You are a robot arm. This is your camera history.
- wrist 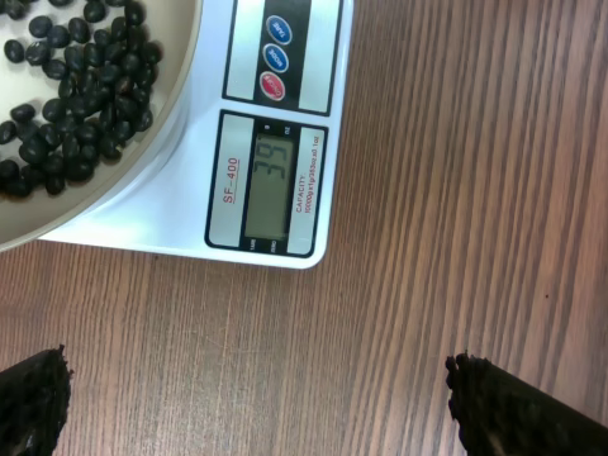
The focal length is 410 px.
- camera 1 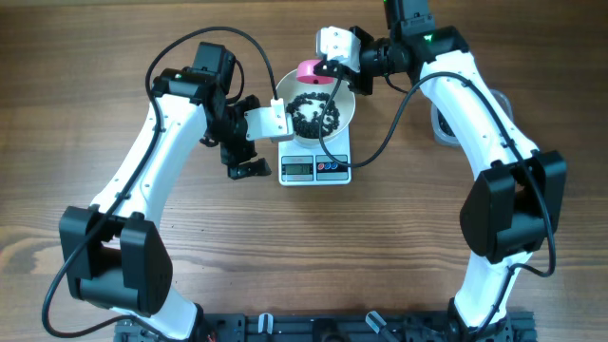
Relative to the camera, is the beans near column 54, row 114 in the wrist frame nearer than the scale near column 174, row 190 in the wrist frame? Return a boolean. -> True
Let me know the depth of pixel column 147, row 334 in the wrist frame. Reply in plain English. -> 21.3 cm or so.
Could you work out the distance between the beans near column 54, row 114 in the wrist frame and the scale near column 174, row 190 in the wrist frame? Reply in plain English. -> 6.0 cm
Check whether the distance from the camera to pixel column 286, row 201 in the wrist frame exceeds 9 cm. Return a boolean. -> True
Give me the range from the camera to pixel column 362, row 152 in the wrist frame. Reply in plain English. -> About 22.9 cm from the camera.
